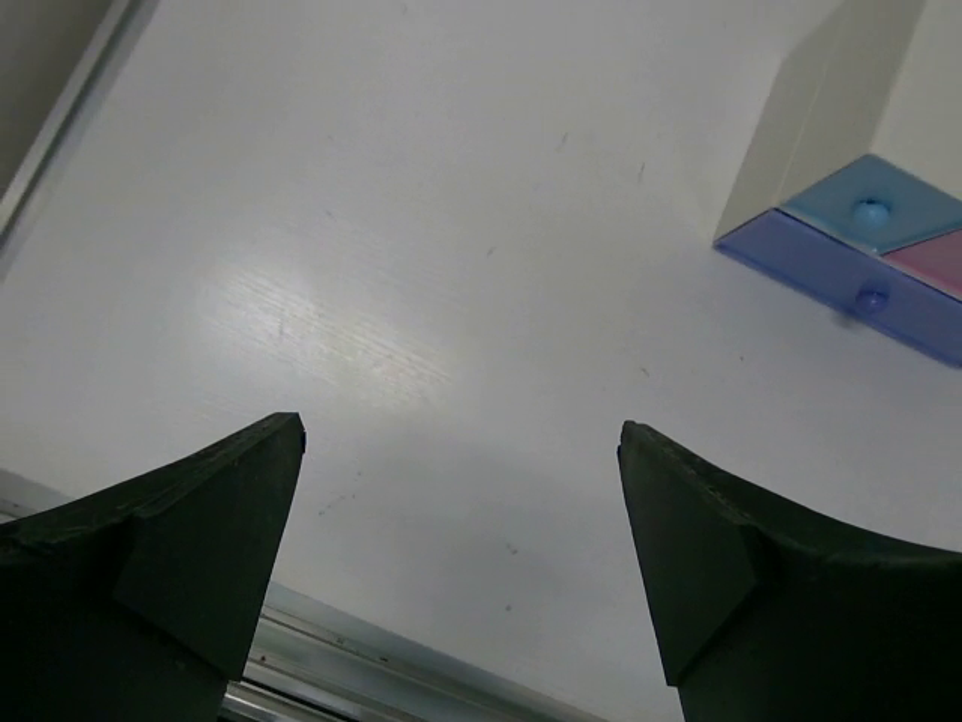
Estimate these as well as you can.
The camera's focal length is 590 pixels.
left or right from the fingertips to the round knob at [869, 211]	right
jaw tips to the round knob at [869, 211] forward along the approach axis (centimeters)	20
